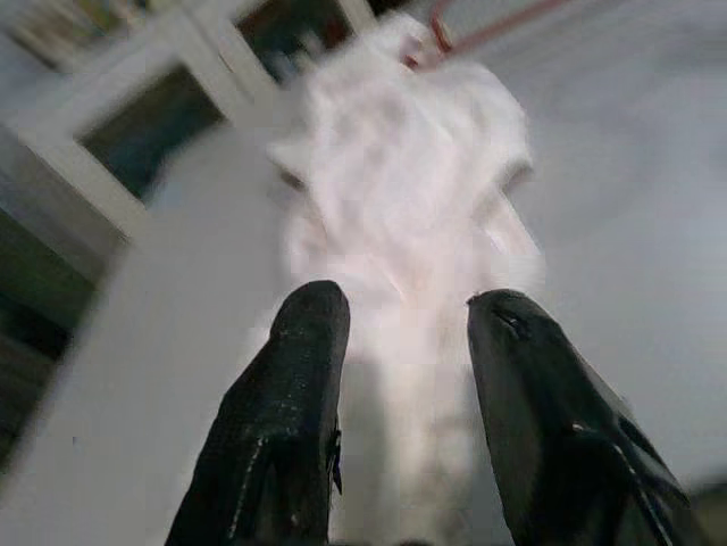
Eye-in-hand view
### What is the distance between the camera and point (414, 137)? Tell me briefly.
Estimated at 0.286m.

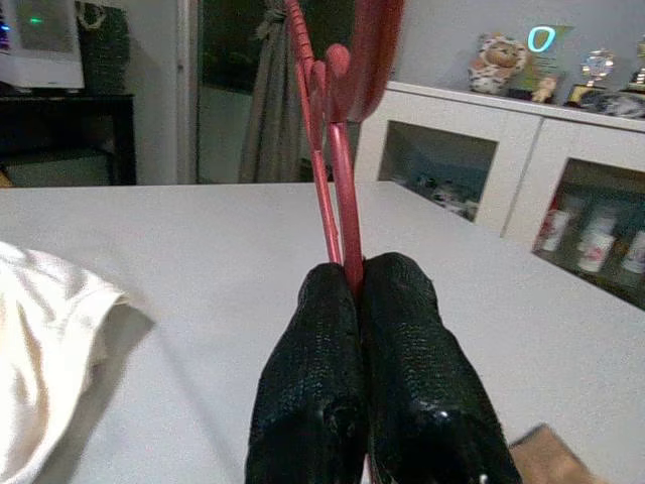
### What is the distance between the camera and point (542, 51)? Tell me briefly.
Estimated at 1.089m.

